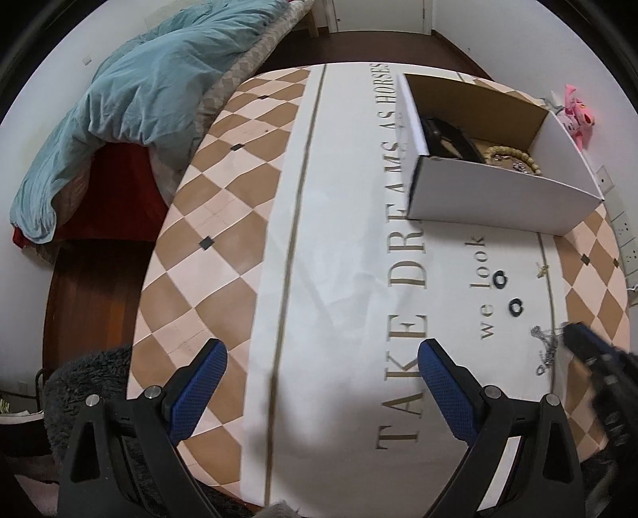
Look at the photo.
Along the camera's viewing axis, the spot at pixel (252, 353) is 166 millimeters out.
Along the camera's viewing axis, the spot at pixel (446, 165) is 119 millimeters out.
Along the camera's viewing axis, the spot at pixel (468, 359) is 141 millimeters out.
Along the camera's viewing axis, the spot at pixel (309, 363) is 158 millimeters out.
Along the camera's viewing axis, the spot at pixel (396, 411) is 138 millimeters out.
